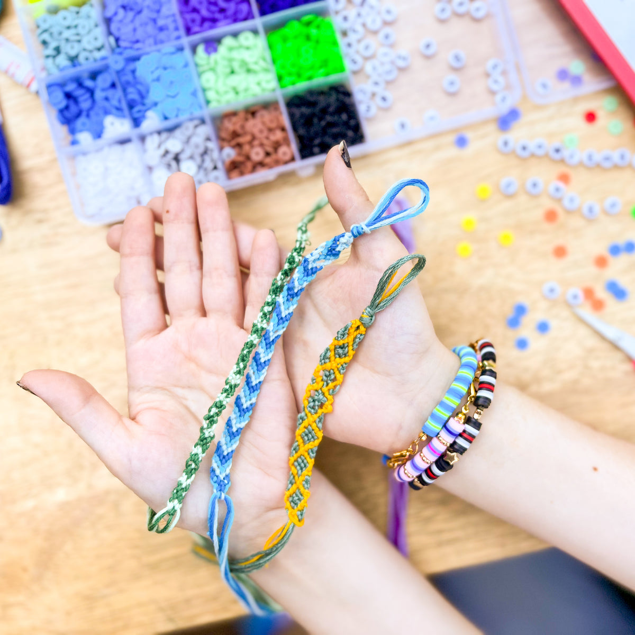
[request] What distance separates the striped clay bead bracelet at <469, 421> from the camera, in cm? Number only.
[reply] 34.5
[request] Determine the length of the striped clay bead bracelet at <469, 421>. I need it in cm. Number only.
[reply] 7.3
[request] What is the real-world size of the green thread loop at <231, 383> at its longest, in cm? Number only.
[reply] 16.9
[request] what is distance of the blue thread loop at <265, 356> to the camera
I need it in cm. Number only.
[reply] 34.2
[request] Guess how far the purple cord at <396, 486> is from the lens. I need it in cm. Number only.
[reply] 40.1
